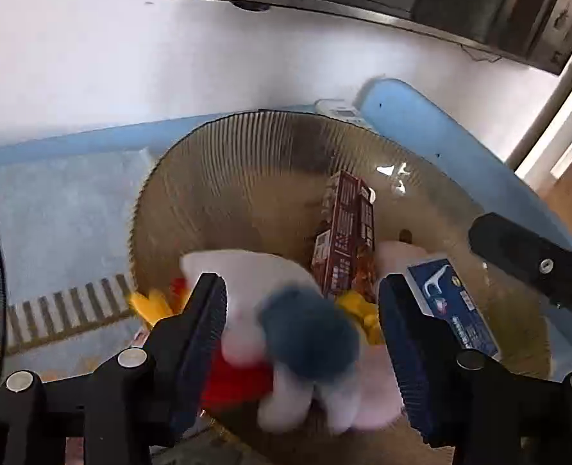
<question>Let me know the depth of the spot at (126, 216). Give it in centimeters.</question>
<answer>about 26.3 cm</answer>
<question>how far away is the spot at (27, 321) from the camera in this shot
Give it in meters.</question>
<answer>about 0.190 m</answer>
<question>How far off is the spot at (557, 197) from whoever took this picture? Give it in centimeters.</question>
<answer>about 262.3 cm</answer>
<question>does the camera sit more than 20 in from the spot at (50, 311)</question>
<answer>no</answer>
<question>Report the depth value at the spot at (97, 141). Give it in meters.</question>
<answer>about 0.293 m</answer>
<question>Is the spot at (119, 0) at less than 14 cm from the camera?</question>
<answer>no</answer>
